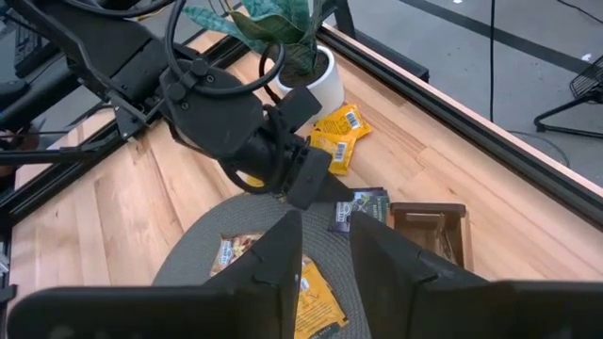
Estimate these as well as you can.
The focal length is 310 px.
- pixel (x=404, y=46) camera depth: 167.7 cm
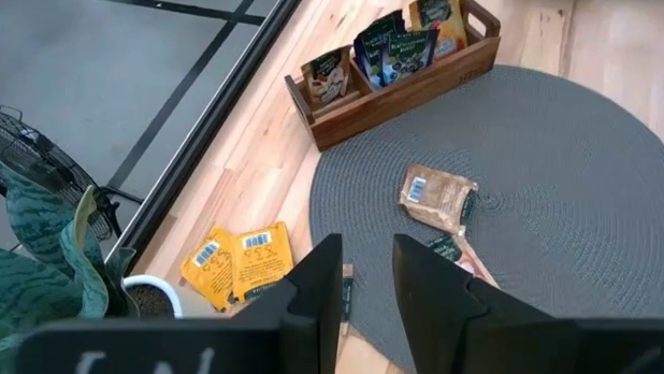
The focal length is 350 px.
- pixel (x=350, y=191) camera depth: 38.7 cm
